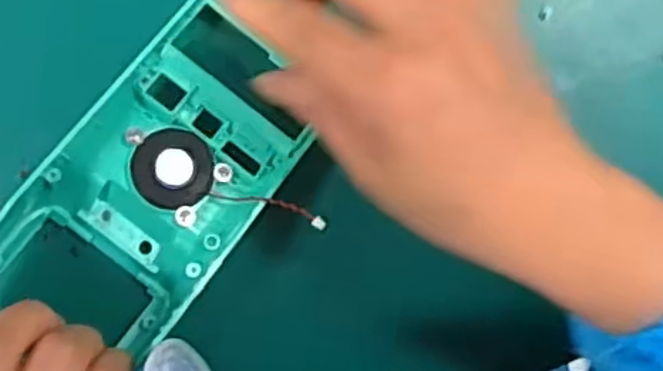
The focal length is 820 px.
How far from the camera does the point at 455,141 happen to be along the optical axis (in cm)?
27.2

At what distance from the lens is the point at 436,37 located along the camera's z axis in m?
0.27

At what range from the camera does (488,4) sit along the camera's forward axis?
0.28 m

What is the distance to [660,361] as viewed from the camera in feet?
0.97

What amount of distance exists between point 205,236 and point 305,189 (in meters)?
0.05

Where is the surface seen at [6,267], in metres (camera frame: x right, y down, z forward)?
(-0.141, 0.036, 0.353)

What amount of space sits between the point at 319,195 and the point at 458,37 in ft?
0.39

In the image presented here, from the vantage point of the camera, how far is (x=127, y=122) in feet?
1.14

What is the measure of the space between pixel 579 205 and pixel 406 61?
0.08 metres

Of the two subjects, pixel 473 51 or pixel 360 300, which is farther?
pixel 360 300

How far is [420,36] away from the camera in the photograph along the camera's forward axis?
267 millimetres

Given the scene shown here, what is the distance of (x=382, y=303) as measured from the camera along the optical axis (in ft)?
1.19

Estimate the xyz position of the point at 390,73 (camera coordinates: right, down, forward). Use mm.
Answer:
(19, -37, 270)

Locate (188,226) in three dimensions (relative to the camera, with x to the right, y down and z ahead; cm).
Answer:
(-6.1, 1.7, 34.6)

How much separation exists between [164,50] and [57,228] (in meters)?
0.09

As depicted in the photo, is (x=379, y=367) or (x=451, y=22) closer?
(x=451, y=22)

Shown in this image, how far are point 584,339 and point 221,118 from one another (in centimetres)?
17.5

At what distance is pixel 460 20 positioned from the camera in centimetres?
27.4

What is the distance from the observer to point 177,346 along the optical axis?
31.9 cm

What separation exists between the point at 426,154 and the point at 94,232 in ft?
0.54

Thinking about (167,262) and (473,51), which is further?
(167,262)
